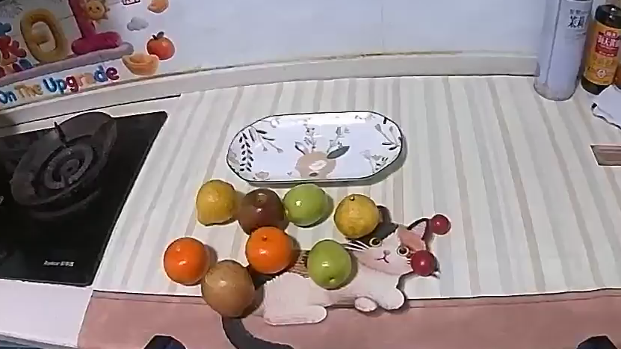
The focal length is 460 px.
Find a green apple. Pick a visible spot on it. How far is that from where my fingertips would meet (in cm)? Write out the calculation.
Where the fingertips would meet: at (383, 334), depth: about 12.9 cm
Green apple: at (331, 267), depth: about 54.9 cm
Ahead = object depth - fingertip depth = 54.9 - 12.9 = 42.0 cm
Right of the fingertips: about -5.9 cm
Down from the fingertips: about 3.7 cm
Distance = sqrt(ahead^2 + right^2 + down^2) = sqrt(42.0^2 + (-5.9)^2 + 3.7^2) = 42.6 cm
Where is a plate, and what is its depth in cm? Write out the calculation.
Location: (323, 146)
Edge pixels: (227, 151), (402, 145)
Apparent size = sqrt((402 - 227)^2 + (151 - 145)^2) = 175 px
Actual size: about 28.4 cm
Distance = focal length * actual size / apparent size = 460 * 28.4 / 175 = 74.7 cm
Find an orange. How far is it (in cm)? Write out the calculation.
Location: (269, 247)
Edge pixels: (245, 250), (295, 250)
Apparent size = 295 - 245 = 50 px
Actual size: about 6.4 cm
Distance = focal length * actual size / apparent size = 460 * 6.4 / 50 = 58.9 cm
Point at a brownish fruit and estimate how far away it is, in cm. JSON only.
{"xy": [227, 288], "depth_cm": 52.0}
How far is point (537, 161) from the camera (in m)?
0.70
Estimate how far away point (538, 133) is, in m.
0.74
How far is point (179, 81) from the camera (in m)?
0.86
